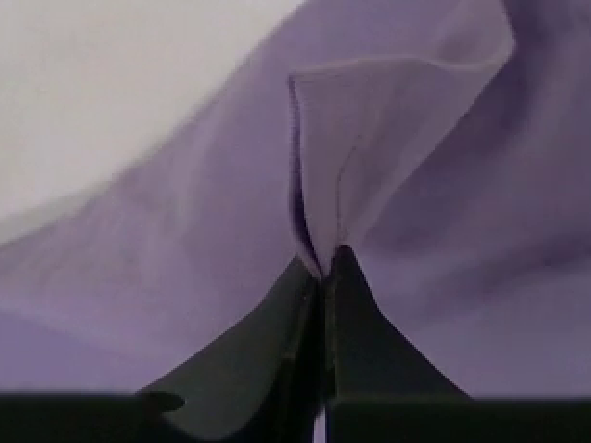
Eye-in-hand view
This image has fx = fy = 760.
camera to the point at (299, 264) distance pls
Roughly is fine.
Around 13 cm.

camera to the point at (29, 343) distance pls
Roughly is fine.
Close to 32 cm.

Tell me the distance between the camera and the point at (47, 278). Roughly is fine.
Estimated at 30 cm.

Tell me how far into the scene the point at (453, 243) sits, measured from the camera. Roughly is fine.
About 24 cm from the camera.

